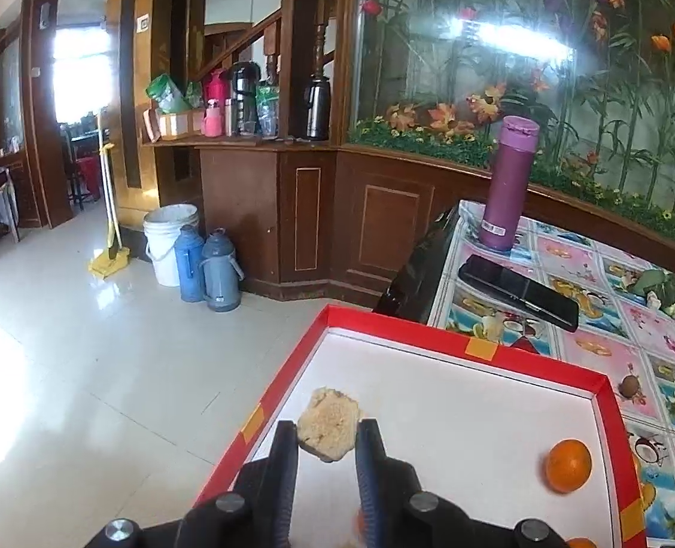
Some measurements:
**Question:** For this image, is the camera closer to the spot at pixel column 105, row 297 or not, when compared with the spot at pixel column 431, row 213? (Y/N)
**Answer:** N

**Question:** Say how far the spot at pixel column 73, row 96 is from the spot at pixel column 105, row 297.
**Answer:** Close to 2.75 m.

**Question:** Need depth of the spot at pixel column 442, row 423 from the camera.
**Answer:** Maybe 0.23 m.

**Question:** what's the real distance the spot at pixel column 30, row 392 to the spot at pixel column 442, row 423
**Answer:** Roughly 1.59 m in a straight line.

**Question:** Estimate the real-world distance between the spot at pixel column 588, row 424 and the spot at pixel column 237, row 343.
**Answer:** It's about 1.37 m.

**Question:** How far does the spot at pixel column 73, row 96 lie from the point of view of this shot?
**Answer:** 2.78 m.

